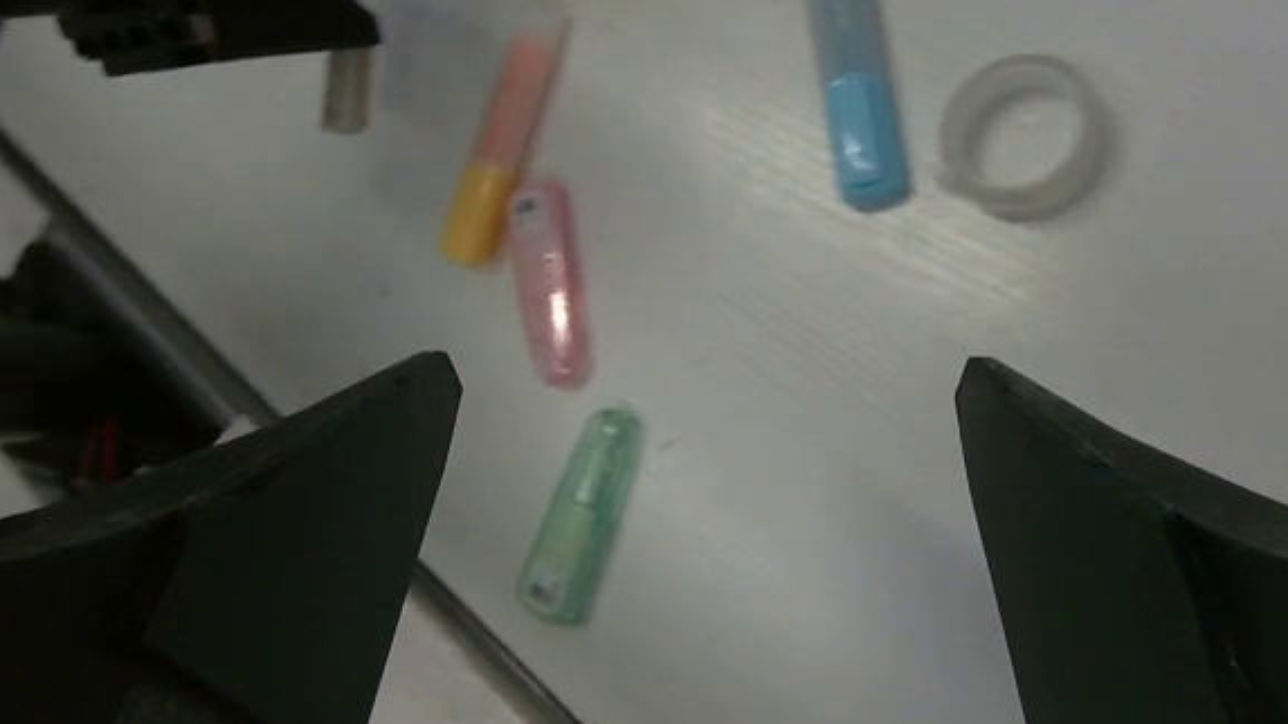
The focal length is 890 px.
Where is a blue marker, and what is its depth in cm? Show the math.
Position in the image: (850, 57)
Edge pixels: (816, 61), (889, 48)
Apparent size = sqrt((889 - 816)^2 + (61 - 48)^2) = 74 px
Physical size ≈ 2.7 cm
Distance = focal length * physical size / apparent size = 890 * 2.7 / 74 = 32.5 cm
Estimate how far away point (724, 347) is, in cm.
33.4
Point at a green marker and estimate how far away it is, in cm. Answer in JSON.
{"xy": [581, 518], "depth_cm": 33.7}
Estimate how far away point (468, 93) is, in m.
0.403
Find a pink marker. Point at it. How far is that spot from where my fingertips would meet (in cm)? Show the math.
Where the fingertips would meet: pixel (701, 377), depth ≈ 14.9 cm
Pink marker: pixel (551, 282), depth ≈ 35.8 cm
Forward = object depth - fingertip depth = 35.8 - 14.9 = 20.9 cm
Right of the fingertips ≈ -6.9 cm
Down from the fingertips ≈ -1.2 cm
Total distance = sqrt(forward^2 + right^2 + down^2) = sqrt(20.9^2 + (-6.9)^2 + (-1.2)^2) = 22.0 cm
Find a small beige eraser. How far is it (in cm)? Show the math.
Position in the image: (345, 91)
Edge pixels: (344, 134), (349, 51)
Apparent size = sqrt((349 - 344)^2 + (134 - 51)^2) = 83 px
Physical size ≈ 3.7 cm
Distance = focal length * physical size / apparent size = 890 * 3.7 / 83 = 39.7 cm
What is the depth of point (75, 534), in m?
0.073
